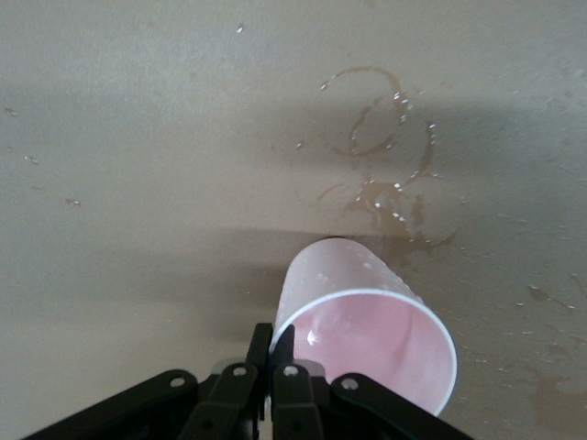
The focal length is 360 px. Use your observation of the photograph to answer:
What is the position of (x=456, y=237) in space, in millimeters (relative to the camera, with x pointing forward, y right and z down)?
(205, 92, 8)

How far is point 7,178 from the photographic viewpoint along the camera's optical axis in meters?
0.203

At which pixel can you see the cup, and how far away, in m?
[367, 338], 0.202 m

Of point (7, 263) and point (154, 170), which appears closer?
point (154, 170)

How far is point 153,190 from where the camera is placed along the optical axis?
0.202 m

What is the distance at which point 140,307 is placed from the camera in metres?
0.227

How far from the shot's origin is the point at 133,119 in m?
0.190

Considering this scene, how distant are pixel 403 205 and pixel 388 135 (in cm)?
4.0

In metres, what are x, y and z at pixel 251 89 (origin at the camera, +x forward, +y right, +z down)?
(0.183, -0.023, -0.069)

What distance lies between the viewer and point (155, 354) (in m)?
0.239

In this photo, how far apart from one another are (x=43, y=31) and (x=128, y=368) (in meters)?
0.207

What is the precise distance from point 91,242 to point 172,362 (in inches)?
3.78

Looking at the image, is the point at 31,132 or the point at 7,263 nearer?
the point at 31,132

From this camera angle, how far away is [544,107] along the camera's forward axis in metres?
0.180

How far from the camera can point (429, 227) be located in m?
0.203

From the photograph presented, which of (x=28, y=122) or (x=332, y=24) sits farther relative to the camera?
(x=28, y=122)

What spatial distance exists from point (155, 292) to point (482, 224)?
20.1cm

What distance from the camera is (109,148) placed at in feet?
0.640
